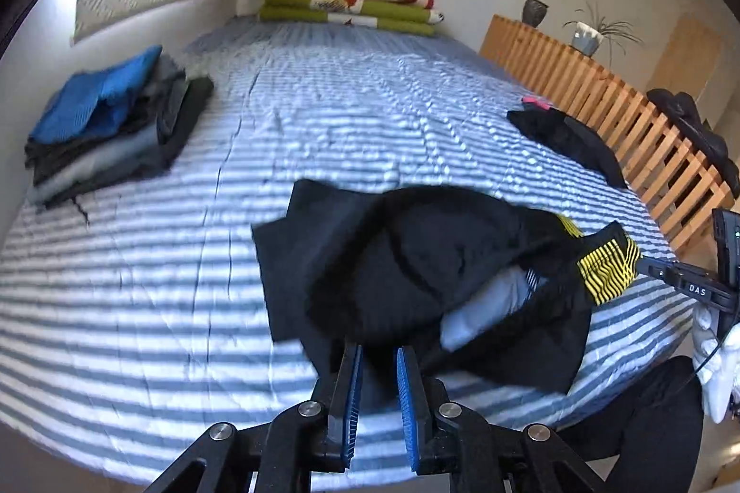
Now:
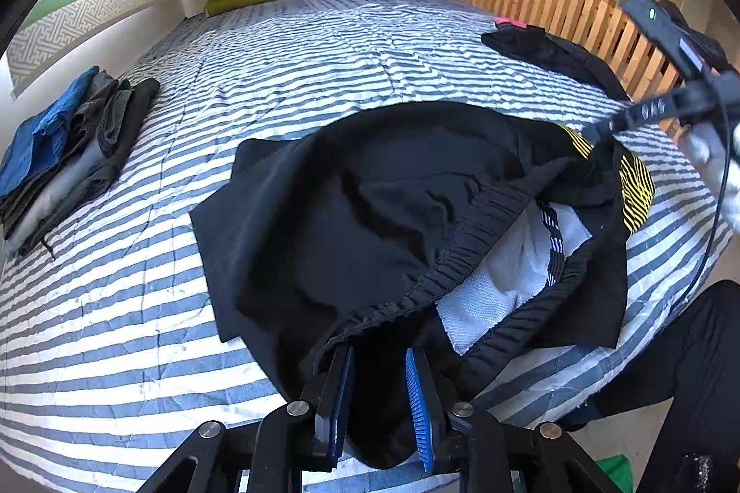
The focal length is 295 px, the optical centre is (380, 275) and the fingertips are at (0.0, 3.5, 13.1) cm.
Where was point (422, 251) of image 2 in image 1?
[441, 299]
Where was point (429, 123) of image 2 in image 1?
[460, 208]
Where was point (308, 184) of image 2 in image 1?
[368, 238]
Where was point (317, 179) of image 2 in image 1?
[372, 232]
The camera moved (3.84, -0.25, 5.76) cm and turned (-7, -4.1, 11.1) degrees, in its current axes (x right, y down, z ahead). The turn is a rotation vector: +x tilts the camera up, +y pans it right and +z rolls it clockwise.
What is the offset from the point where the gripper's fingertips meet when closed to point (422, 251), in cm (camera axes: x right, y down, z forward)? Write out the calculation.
Match in image 1: (441, 299)
Lens distortion: small
Corrected for the turn = (441, 299) rotated by (7, 4.1, -11.1) degrees = (463, 249)
Shift in x = 463 - 422 = 41 px
Pixels from centre = 463 - 380 = 83 px
Depth = (focal length × move right - pixels from centre × move ahead) / shift = (295 × 3.84 - 83 × 5.76) / 41 = (1132.8 - 478.08) / 41 = 654.72 / 41 = 16.0 cm
Right of the camera = (x - centre x) × depth / focal length = (422 - 380) × 16.0 / 295 = 2.3 cm
Down from the camera = (y - centre y) × depth / focal length = (251 - 275) × 16.0 / 295 = -1.3 cm
Offset = (right, down, depth) - fingertips = (2.3, -1.3, 16.0) - (0.0, 3.5, 13.1) = (2.3, -4.8, 2.9) cm
Between the fingers? no
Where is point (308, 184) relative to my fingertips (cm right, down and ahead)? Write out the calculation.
Match in image 1: (368, 238)
Lens distortion: small
Corrected for the turn = (368, 238) rotated by (7, 4.1, -11.1) degrees = (378, 202)
Shift in x = 378 - 308 = 70 px
Pixels from centre = 378 - 380 = -2 px
Depth = (focal length × move right - pixels from centre × move ahead) / shift = (295 × 3.84 - (-2) × 5.76) / 70 = (1132.8 - (-11.52)) / 70 = 1144.32 / 70 = 16.3 cm
Right of the camera ≈ -4.2 cm
Down from the camera ≈ -5.3 cm
Offset = (right, down, depth) - fingertips = (-4.2, -5.3, 16.3) - (0.0, 3.5, 13.1) = (-4.2, -8.8, 3.2) cm
Between the fingers? no
